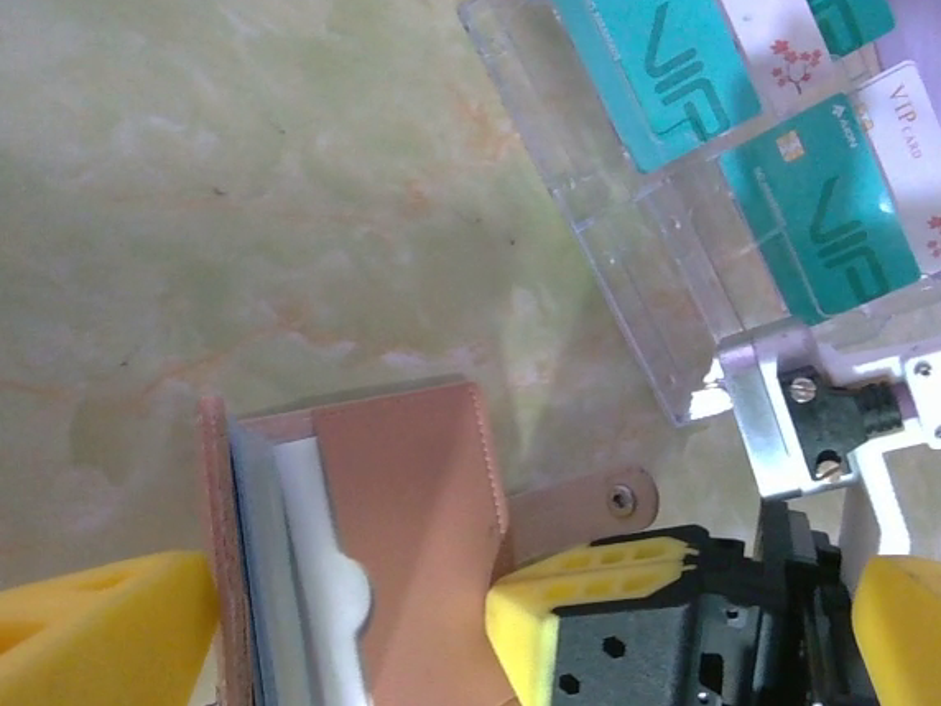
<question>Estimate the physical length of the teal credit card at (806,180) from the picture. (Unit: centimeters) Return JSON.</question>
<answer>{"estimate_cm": 8.4}</answer>
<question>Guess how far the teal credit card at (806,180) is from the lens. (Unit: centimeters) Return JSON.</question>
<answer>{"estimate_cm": 26.8}</answer>
